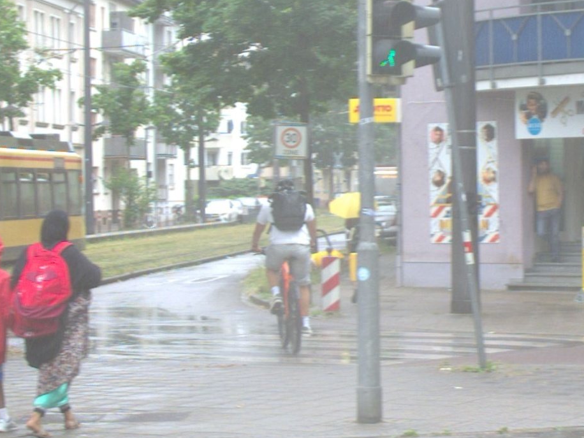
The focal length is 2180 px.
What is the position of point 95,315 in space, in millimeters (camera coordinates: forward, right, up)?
(14870, -1341, -652)

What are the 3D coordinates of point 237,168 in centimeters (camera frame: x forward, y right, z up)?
(1516, -38, 35)

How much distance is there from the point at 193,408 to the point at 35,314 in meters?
2.49

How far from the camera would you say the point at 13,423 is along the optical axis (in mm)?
15837

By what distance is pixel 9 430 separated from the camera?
49.1 ft

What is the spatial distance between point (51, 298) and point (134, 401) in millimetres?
3014

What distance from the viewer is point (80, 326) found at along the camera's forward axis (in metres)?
14.8

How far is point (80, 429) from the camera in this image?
15.2 metres

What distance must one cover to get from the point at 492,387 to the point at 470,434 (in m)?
3.03

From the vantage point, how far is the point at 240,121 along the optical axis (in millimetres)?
15217

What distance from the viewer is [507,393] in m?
17.0

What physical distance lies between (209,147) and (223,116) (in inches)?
9.1

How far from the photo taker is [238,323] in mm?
15200

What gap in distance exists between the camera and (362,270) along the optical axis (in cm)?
3009

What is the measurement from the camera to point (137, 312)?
49.4 ft

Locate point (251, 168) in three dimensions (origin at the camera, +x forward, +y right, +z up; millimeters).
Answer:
(15153, -279, 349)
